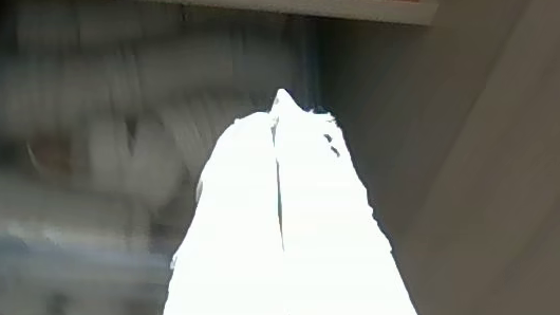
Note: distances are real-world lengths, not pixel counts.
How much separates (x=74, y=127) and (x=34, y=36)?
4.27 inches

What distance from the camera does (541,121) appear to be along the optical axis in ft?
0.912

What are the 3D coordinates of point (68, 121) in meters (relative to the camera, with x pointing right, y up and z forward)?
(-0.191, 0.033, 0.600)

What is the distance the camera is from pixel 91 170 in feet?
1.803

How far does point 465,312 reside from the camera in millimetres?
335

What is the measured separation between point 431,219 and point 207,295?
1.013 ft

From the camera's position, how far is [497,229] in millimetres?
309

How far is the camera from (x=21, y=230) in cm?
49.0

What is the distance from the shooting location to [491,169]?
1.044ft

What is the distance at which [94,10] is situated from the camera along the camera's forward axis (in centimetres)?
66.2

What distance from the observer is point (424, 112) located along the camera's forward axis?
40.6cm

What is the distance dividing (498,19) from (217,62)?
14.21 inches

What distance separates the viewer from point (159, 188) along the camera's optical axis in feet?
1.860

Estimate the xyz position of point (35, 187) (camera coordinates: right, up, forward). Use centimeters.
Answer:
(-19.4, -2.4, 52.4)

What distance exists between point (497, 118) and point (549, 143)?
0.044 m

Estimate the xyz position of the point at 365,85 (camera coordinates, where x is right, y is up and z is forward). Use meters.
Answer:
(0.064, 0.055, 0.531)
